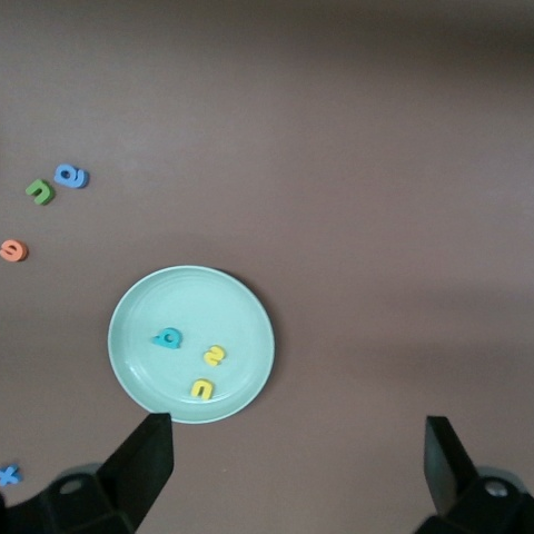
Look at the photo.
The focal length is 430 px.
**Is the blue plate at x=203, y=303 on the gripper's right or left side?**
left

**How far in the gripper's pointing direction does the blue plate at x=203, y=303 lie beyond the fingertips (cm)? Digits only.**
36.8

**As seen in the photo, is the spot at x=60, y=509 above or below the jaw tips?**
below

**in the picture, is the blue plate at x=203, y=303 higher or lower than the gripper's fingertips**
higher

